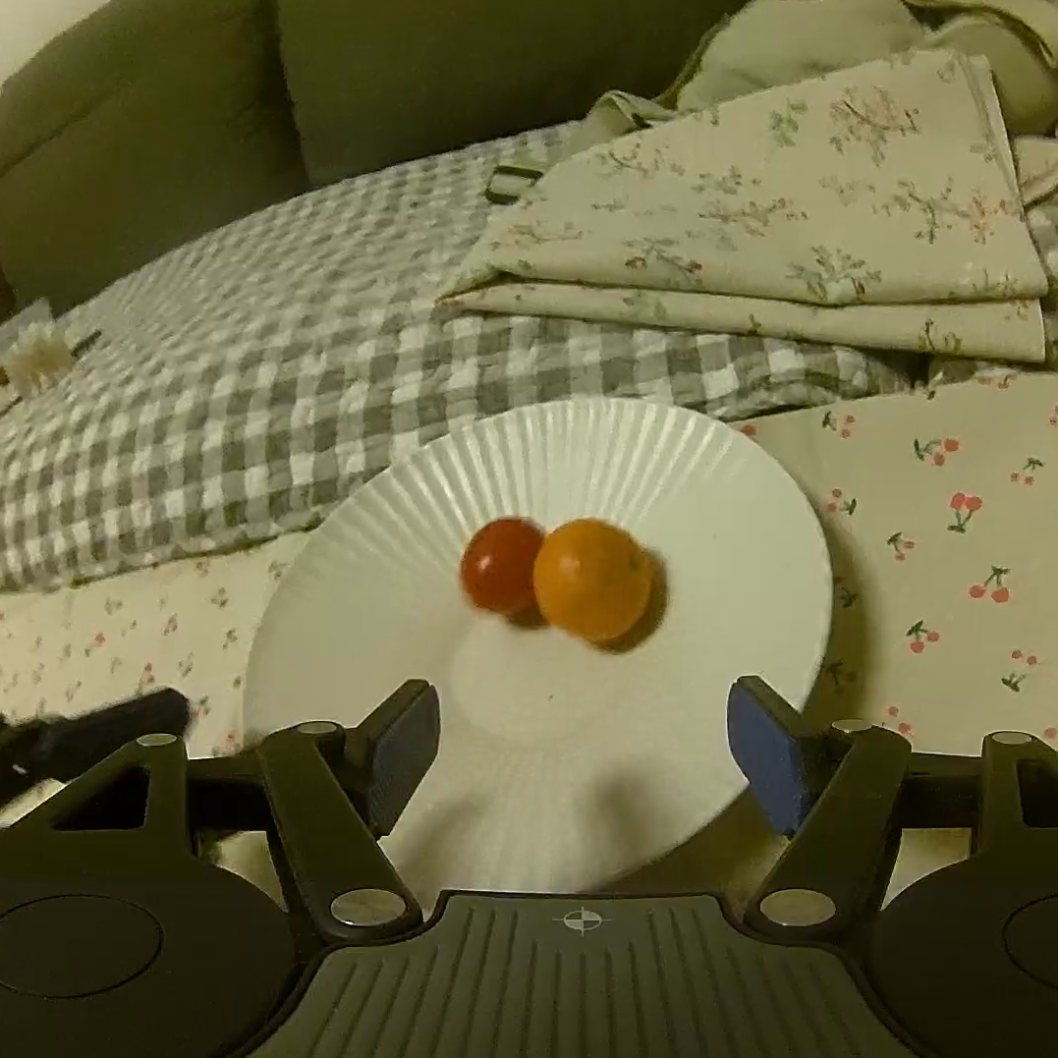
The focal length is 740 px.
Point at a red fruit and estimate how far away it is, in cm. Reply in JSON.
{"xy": [498, 558], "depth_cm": 26.5}
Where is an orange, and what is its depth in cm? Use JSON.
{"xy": [591, 572], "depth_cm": 24.7}
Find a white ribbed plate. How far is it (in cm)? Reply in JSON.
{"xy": [581, 762], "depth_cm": 22.8}
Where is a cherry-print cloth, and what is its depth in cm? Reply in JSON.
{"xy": [1038, 572], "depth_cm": 21.8}
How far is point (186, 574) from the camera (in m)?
0.376
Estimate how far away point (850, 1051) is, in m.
0.039
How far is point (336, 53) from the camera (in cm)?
67.9
